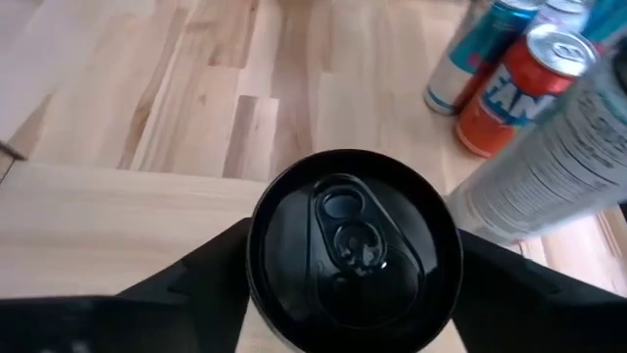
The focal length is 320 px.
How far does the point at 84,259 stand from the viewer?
0.720 ft

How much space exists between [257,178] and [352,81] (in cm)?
16.6

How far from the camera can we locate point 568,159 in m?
0.14

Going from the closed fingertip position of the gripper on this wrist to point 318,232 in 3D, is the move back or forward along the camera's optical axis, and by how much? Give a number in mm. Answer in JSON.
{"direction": "back", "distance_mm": 22}

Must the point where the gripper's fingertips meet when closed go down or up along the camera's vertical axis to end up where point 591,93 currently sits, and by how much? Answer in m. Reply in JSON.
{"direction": "up", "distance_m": 0.053}

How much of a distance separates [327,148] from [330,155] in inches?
9.43

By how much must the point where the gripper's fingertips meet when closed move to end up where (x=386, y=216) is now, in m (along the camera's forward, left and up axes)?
(-0.020, -0.008, 0.007)

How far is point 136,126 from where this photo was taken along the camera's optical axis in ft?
1.07

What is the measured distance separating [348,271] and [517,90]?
252mm

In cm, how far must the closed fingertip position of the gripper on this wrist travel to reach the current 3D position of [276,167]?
21.6

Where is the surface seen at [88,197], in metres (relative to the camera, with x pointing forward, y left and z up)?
(0.239, 0.176, -0.016)

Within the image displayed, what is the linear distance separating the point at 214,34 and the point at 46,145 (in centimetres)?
21.8

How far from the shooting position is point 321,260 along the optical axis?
85 millimetres

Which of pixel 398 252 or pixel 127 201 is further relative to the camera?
pixel 127 201

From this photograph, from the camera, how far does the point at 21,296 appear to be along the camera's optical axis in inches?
8.11

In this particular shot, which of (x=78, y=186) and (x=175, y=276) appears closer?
(x=175, y=276)

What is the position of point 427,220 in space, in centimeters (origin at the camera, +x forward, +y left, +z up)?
(9.2, -3.1, -1.2)

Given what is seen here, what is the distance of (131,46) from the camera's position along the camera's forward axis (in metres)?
0.37

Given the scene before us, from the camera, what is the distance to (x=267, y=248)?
87mm

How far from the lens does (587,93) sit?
0.429 ft

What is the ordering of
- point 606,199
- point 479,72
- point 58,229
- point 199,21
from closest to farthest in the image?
point 606,199 → point 58,229 → point 479,72 → point 199,21

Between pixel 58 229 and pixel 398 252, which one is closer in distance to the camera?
pixel 398 252

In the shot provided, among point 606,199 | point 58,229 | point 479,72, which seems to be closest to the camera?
point 606,199

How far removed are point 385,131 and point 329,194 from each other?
0.895 ft

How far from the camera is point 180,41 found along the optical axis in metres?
0.38

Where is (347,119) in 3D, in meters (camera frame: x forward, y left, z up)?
(0.352, -0.030, 0.064)

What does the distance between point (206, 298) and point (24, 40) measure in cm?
47.3
